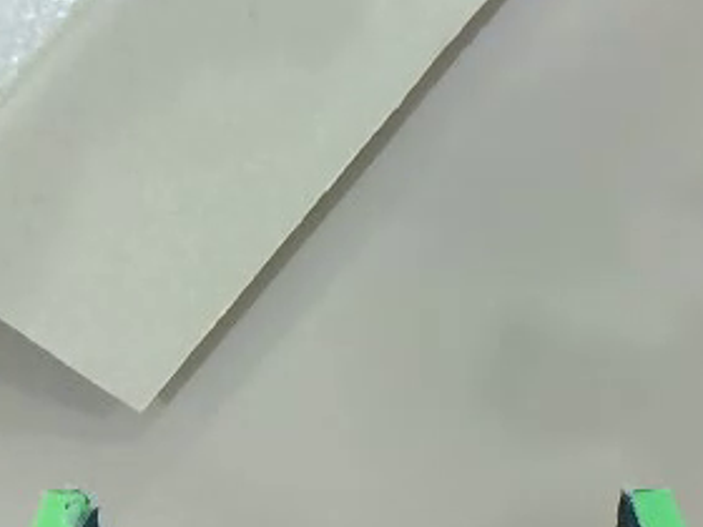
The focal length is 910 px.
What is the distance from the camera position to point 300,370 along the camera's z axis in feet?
1.302

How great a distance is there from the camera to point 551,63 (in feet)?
1.382

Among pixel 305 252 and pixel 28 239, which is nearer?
pixel 28 239

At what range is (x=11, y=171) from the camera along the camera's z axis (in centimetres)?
30.2

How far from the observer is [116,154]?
0.316m

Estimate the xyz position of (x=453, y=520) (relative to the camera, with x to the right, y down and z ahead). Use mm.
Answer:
(45, 115, 393)

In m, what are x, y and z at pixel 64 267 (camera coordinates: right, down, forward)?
(-0.104, 0.001, 0.317)

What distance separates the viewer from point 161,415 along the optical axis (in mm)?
391

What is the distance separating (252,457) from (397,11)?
199mm

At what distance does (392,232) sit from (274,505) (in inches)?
5.21

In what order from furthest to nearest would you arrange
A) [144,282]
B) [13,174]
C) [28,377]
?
[28,377] → [144,282] → [13,174]

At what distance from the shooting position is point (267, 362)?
15.61 inches

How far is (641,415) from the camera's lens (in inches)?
15.90

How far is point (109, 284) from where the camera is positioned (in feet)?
1.075

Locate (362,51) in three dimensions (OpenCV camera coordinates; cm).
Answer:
(0.4, -8.3, 35.2)

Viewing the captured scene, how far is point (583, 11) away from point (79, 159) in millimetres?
254

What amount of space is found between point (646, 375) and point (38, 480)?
0.927 ft

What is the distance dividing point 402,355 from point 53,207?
168mm

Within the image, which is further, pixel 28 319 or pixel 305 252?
pixel 305 252

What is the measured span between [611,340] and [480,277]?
0.068m

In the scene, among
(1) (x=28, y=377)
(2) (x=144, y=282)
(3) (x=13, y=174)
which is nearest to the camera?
(3) (x=13, y=174)

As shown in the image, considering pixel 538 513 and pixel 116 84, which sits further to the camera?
pixel 538 513

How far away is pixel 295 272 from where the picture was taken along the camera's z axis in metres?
0.401
